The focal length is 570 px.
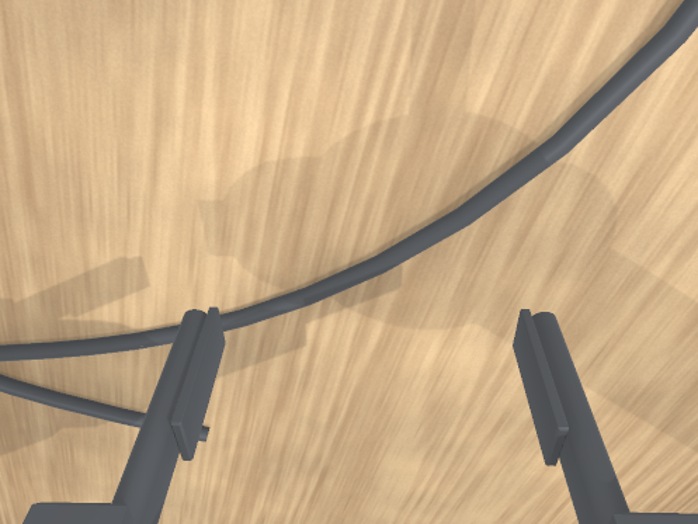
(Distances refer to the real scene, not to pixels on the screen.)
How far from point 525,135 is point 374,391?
122 millimetres

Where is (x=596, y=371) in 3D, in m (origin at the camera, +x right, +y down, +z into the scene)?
(0.096, 0.042, 0.221)

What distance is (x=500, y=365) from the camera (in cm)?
22.2

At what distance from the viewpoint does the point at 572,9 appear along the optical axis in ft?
0.47

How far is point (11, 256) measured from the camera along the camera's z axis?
0.664ft

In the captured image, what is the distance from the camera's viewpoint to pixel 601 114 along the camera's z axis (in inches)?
5.94

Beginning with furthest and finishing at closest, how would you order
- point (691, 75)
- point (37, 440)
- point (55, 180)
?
1. point (37, 440)
2. point (55, 180)
3. point (691, 75)

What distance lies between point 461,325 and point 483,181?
0.198 feet

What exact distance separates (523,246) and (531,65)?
0.06 metres

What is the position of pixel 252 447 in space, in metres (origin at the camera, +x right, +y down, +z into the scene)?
(-0.045, 0.086, 0.266)

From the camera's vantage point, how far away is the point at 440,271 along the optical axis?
195mm

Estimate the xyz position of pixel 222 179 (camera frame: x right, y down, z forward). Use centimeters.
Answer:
(-3.9, -2.6, 17.8)

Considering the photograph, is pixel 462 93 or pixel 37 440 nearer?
pixel 462 93

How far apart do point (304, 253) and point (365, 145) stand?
46mm

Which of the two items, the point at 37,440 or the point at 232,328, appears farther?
the point at 37,440

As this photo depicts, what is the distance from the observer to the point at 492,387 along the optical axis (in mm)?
230

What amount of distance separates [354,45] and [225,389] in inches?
6.02

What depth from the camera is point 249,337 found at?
0.724ft

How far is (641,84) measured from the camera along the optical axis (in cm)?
15.2

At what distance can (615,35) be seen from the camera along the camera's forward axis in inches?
5.70

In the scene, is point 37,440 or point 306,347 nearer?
point 306,347

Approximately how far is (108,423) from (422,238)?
0.575 ft

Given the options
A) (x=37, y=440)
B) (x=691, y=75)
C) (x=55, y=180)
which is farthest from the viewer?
(x=37, y=440)
